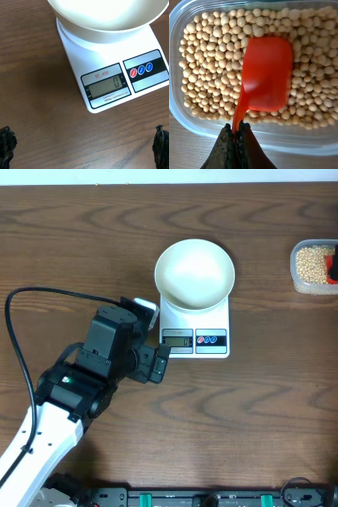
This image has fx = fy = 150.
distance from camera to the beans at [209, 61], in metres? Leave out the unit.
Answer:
0.127
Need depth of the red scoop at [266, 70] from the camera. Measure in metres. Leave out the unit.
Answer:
0.111
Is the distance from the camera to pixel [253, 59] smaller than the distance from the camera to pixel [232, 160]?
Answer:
No
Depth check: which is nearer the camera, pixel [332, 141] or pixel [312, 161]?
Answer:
pixel [332, 141]
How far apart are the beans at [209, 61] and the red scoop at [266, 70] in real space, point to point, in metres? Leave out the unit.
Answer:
0.051
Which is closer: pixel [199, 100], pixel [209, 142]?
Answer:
pixel [199, 100]
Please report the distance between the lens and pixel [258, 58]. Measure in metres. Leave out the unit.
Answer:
0.112
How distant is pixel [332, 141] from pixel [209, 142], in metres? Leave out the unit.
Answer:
0.155
